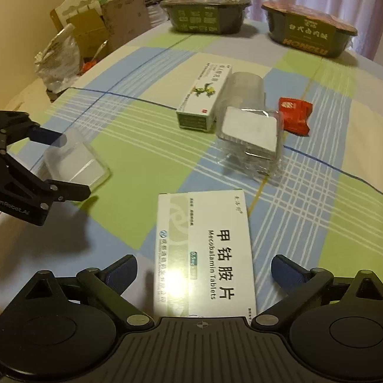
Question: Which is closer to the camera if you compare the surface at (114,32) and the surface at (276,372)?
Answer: the surface at (276,372)

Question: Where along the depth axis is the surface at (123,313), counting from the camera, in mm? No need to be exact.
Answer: 59 millimeters

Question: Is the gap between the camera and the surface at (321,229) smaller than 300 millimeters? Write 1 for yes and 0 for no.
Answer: 1

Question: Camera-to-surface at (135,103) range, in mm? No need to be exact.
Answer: 293 millimeters

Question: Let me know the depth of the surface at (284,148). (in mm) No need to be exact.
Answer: 226 millimeters

